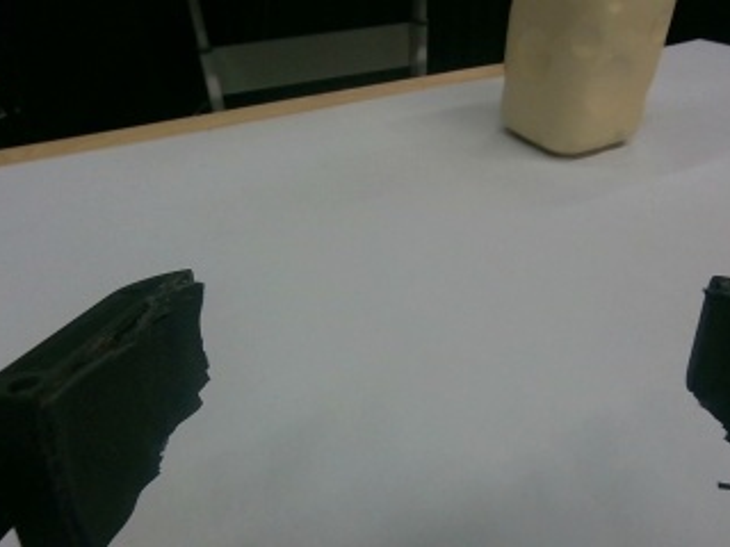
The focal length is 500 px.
The additional distance from the camera to pixel (507, 149), beyond pixel (345, 229), is 7.5 centimetres.
The additional distance from the camera to pixel (580, 169), beyond pixel (153, 463), is 25.2 centimetres.
The additional distance from the camera to pixel (270, 128), beyond pixel (455, 197), is 10.5 centimetres.
In this image, the depth of pixel (710, 507) is roughly 14.6 centimetres.
